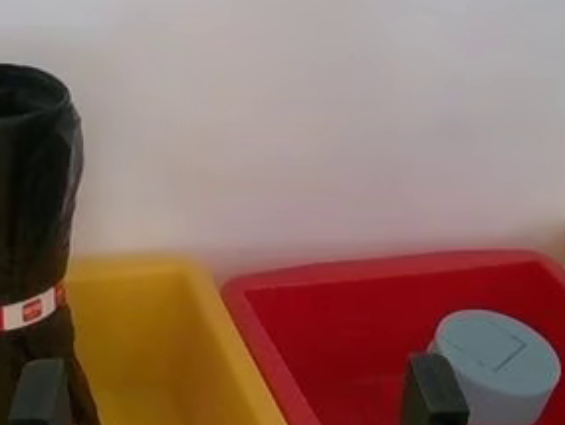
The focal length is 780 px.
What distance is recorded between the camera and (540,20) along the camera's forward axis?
14.27 inches

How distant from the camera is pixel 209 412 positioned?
1.092ft

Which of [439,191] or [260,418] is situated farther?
[439,191]

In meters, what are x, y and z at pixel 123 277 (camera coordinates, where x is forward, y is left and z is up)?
(0.345, 0.071, -0.029)

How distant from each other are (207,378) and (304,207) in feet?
0.298

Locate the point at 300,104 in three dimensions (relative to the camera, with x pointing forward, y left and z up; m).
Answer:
(0.334, -0.007, 0.044)

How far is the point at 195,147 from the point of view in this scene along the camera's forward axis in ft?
1.085

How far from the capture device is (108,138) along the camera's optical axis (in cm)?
31.8

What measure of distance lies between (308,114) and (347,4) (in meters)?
0.046

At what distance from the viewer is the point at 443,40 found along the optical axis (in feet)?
1.134

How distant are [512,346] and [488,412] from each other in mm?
33

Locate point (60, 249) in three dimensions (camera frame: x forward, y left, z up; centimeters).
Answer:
(26.6, 7.7, -1.3)

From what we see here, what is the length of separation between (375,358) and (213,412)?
11.7 centimetres

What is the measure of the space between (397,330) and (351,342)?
25 mm

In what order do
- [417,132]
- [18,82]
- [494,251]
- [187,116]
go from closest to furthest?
[18,82]
[187,116]
[417,132]
[494,251]

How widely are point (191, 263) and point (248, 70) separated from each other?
0.094m

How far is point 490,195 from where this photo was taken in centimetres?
40.4

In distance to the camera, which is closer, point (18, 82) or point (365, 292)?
point (18, 82)

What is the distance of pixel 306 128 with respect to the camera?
0.341 m

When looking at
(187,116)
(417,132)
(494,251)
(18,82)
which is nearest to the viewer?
(18,82)

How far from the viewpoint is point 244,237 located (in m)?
0.367

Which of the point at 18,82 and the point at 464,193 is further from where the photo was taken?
the point at 464,193

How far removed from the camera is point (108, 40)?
0.970 ft
